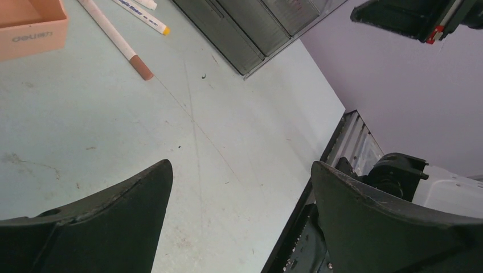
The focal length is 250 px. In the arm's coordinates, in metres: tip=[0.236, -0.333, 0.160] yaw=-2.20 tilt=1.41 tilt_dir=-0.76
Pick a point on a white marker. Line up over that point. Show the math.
White marker: pixel (162, 27)
Going straight down, the gripper lands at: (150, 207)
Error right in the picture ≈ -0.031 m, after correcting for the viewing angle (in raw pixels, the point is right of the landing spot)
Error up in the picture ≈ 0.238 m
Picture right, in the arm's axes = (cos(yaw), sin(yaw)) = (cos(-2.20), sin(-2.20)) = (-0.589, -0.808)
Picture up, in the arm's axes = (-sin(yaw), cos(yaw)) = (0.808, -0.589)
Move = error right × picture right + error up × picture up = -0.031 × (-0.589, -0.808) + 0.238 × (0.808, -0.589) = (0.211, -0.115) m
Goal = tip + move = (0.236, -0.333) + (0.211, -0.115) = (0.447, -0.448) m
Length of the move = √(0.211² + (-0.115)²) = 0.240 m
Already lined up (within 0.02 m)? 0.240 ≥ 0.02, so no
